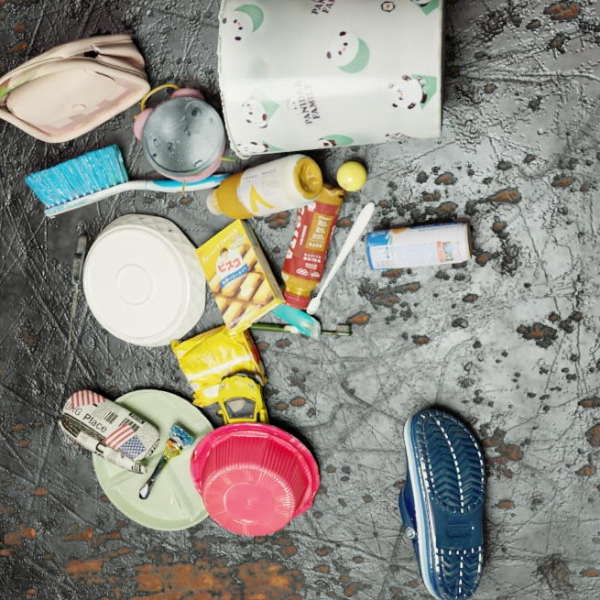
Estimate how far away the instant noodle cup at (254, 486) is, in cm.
121.0
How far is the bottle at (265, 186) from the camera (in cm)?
114.4
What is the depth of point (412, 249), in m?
1.086
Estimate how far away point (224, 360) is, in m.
1.221
